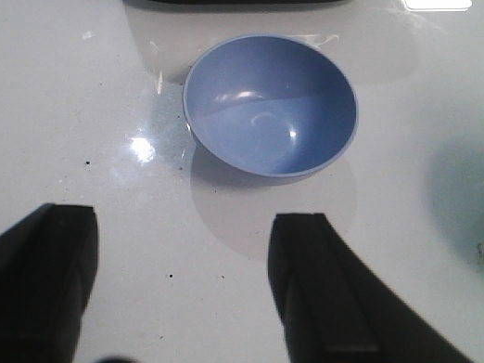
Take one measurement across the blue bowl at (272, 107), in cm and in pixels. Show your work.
Real span ≈ 13.3 cm
Edges: (184, 106), (356, 106)
Span in pixels = 356 - 184 = 172 px
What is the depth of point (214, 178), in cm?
37.6
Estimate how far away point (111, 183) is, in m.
0.37
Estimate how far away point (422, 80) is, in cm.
43.4
